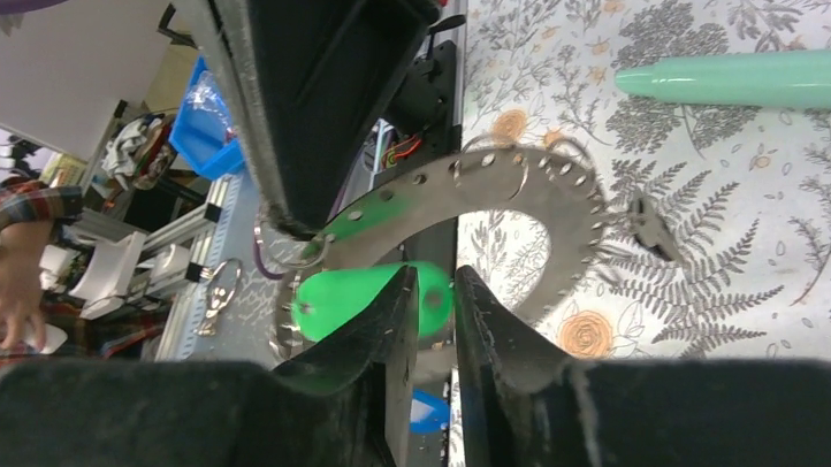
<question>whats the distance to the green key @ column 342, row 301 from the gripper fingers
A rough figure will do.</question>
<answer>Approx. 0.03 m.</answer>
